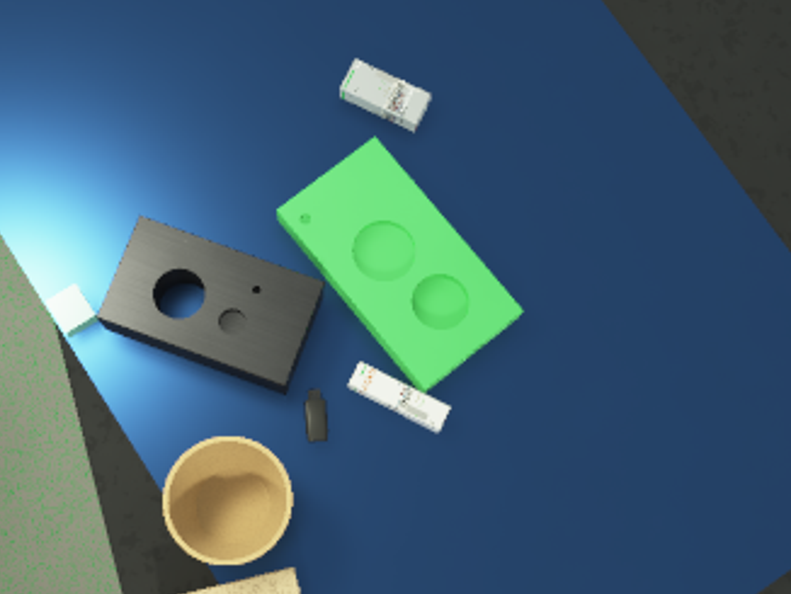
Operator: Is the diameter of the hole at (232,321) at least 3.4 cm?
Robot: No
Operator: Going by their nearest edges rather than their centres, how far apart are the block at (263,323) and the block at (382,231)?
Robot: 0.8 cm
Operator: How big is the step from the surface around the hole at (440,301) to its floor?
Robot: 0.9 cm
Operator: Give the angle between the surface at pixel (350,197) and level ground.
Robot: 0°
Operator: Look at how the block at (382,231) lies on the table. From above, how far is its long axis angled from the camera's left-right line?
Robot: 51°
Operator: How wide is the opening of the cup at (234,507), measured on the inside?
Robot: 6.8 cm
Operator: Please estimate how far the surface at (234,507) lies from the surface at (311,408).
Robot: 7.8 cm
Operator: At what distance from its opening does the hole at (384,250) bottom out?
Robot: 0.7 cm
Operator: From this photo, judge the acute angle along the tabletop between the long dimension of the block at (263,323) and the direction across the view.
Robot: 19°
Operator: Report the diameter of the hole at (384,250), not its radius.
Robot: 4.1 cm
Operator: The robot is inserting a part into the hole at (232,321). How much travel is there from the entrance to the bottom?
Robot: 0.7 cm
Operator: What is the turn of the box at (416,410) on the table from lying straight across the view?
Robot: 26°
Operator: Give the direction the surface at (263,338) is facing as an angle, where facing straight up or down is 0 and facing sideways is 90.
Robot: 0°
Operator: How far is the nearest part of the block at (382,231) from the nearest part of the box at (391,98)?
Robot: 2.3 cm
